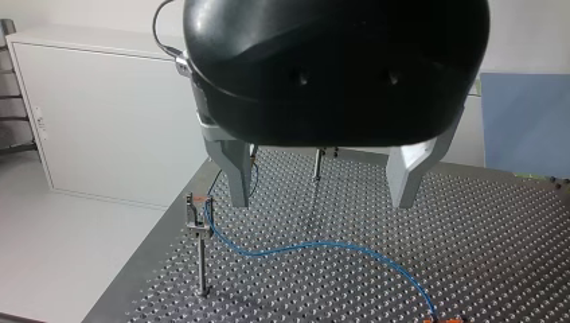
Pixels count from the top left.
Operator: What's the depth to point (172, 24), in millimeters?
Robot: Around 1614 millimeters.
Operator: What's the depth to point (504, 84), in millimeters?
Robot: Around 1297 millimeters.
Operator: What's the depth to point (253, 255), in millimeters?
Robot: Around 650 millimeters.
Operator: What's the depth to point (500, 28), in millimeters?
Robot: Around 1330 millimeters.
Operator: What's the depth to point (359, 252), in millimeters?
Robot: Around 687 millimeters.
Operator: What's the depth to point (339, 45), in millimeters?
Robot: Around 84 millimeters.
